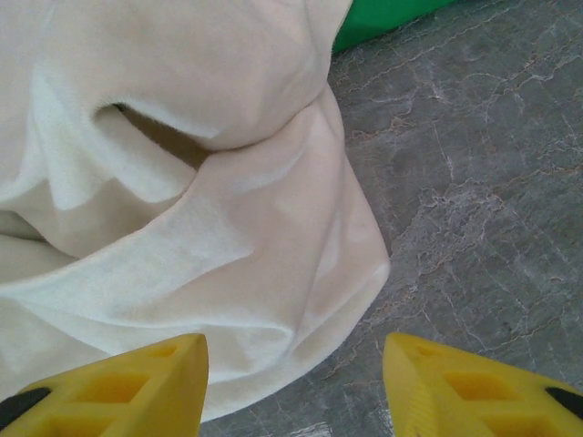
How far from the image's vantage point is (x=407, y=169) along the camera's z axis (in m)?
0.19

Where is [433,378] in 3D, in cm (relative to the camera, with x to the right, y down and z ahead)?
(2.6, 3.1, 6.7)

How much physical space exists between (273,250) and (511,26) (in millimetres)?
188

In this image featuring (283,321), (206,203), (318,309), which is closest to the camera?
(206,203)

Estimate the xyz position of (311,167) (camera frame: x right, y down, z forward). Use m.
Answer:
(0.007, -0.020, 0.151)

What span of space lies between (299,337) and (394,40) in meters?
0.17

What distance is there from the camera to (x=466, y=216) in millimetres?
192

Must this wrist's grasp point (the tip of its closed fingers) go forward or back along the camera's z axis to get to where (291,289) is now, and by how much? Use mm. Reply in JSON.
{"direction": "forward", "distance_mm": 50}

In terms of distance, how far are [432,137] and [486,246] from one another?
0.07 metres

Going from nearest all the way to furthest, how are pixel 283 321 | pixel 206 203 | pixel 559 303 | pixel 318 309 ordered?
pixel 206 203 → pixel 283 321 → pixel 318 309 → pixel 559 303

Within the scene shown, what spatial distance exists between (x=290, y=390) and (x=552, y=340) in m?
0.14

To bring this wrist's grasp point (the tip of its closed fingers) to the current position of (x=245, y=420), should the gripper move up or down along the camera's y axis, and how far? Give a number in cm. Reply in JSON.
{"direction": "down", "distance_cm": 6.9}

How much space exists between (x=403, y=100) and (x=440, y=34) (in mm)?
45

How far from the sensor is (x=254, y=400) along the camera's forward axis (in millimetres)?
169

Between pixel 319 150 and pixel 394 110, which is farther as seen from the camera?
pixel 394 110

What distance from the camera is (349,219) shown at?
0.17 metres

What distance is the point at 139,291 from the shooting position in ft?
0.42

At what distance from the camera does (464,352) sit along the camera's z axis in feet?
0.26

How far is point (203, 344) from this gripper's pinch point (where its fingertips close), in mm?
24

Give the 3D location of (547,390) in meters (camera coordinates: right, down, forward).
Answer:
(0.045, 0.031, 0.063)

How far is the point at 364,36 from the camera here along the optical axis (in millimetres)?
185

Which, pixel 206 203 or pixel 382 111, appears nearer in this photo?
pixel 206 203

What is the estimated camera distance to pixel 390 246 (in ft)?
0.62

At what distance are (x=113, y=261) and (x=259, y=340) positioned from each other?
2.61 inches

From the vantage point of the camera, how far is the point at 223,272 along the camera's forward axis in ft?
0.44

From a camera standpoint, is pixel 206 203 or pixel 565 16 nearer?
pixel 206 203

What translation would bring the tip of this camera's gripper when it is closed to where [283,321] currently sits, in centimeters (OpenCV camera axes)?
(-0.5, 0.7, 4.7)
